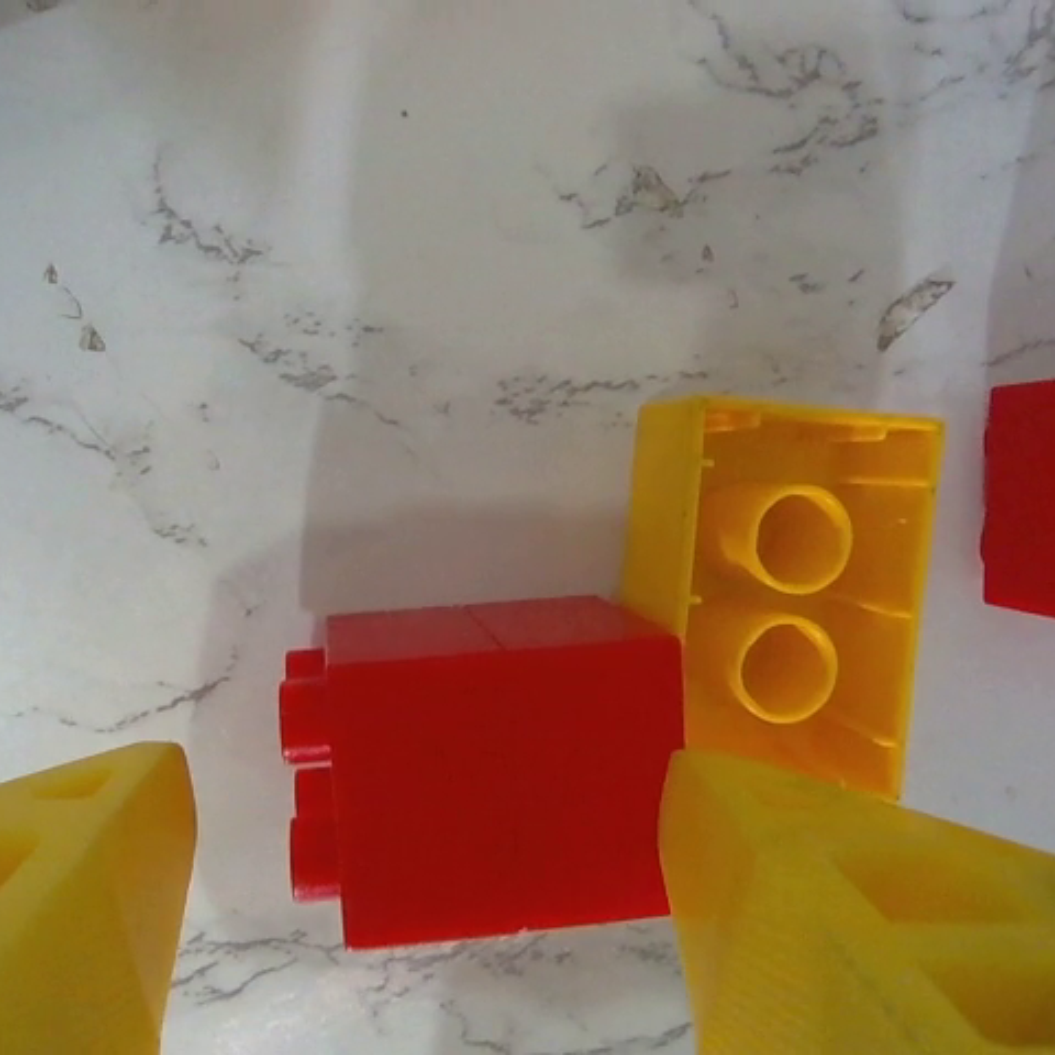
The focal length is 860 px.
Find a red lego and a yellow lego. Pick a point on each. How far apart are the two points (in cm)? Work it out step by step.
Red lego: pixel (493, 741), depth: about 9.4 cm
Yellow lego: pixel (781, 517), depth: about 11.5 cm
Difference across the image: about 4.7 cm
Depth difference = 11.5 - 9.4 = 2.1 cm
Distance = sqrt(difference across the image^2 + depth difference^2) = sqrt(4.7^2 + 2.1^2) = 5.1 cm
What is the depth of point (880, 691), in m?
0.112
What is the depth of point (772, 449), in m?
0.121
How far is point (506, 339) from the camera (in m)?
0.120
